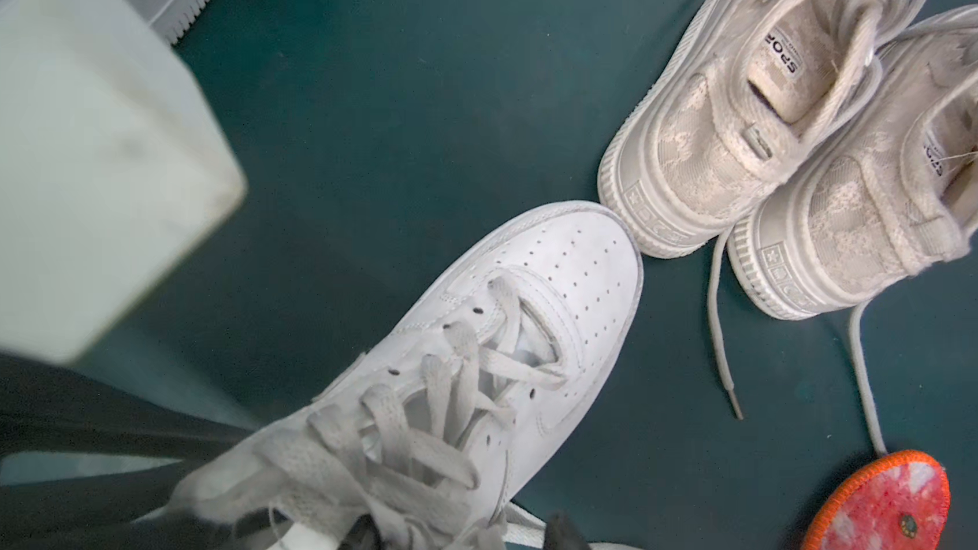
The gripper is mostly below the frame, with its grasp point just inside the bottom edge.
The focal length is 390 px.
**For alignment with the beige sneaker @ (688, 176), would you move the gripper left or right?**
right

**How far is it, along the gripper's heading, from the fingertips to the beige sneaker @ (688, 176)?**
around 14.0 centimeters

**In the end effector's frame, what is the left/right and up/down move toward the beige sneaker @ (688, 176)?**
right 11.6 centimeters, up 6.2 centimeters

